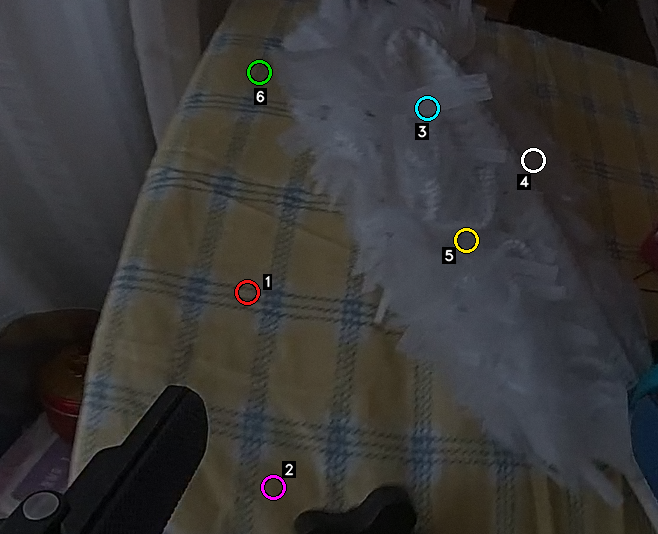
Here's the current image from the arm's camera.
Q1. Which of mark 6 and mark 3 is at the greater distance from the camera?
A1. Mark 6.

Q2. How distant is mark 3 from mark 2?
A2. 12.9 cm.

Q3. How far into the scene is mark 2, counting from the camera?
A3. 16.5 cm.

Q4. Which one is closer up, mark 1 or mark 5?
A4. Mark 5.

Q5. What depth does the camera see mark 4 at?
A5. 17.1 cm.

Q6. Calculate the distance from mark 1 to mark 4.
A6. 11.2 cm.

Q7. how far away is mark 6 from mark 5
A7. 15.2 cm.

